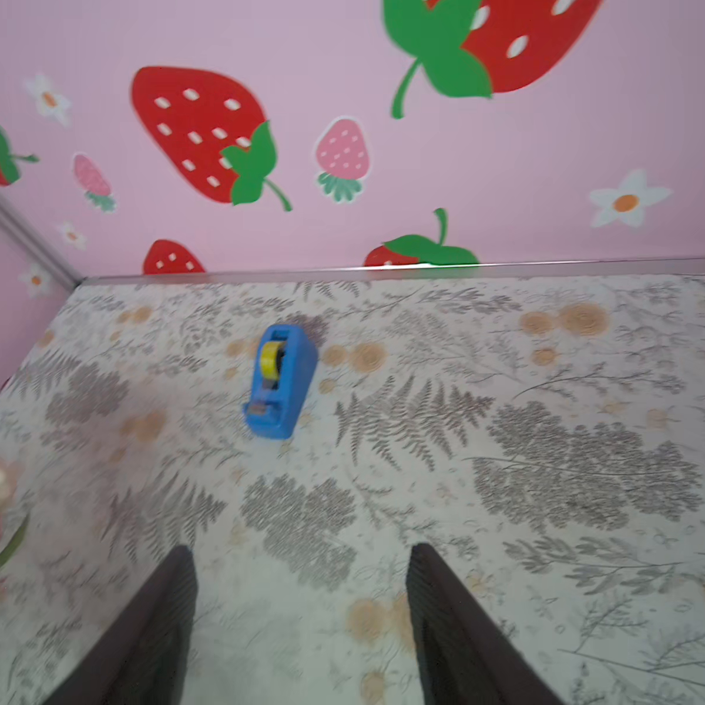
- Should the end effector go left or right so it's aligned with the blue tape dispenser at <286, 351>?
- Left
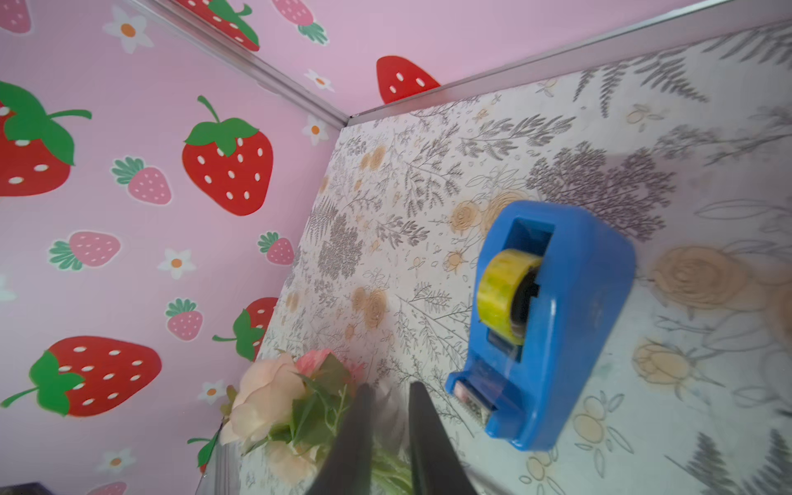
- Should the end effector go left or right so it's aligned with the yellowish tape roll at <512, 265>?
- Right
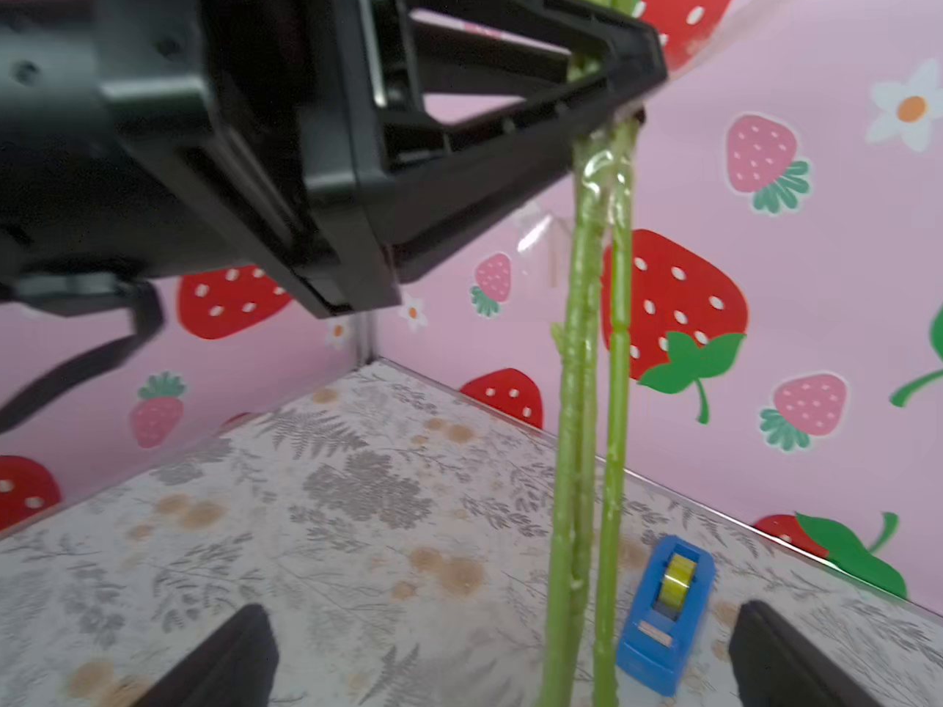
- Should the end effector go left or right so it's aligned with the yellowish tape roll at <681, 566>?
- Right
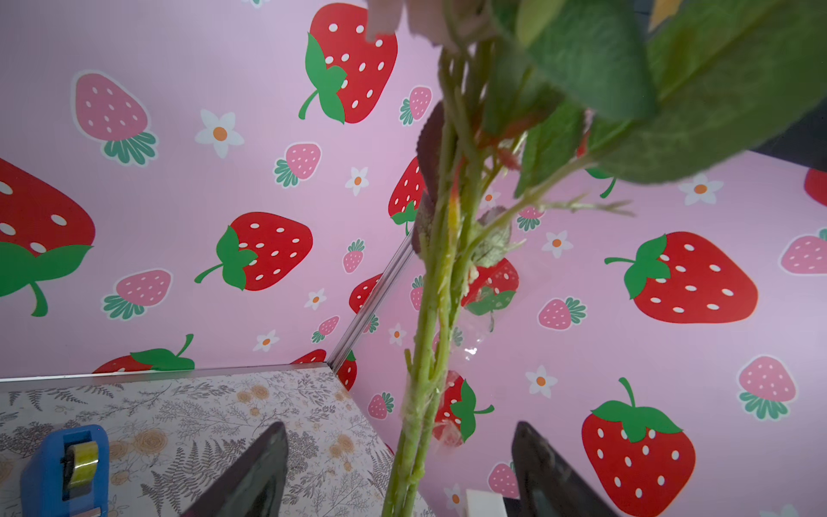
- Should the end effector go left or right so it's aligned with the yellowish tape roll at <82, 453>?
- Left
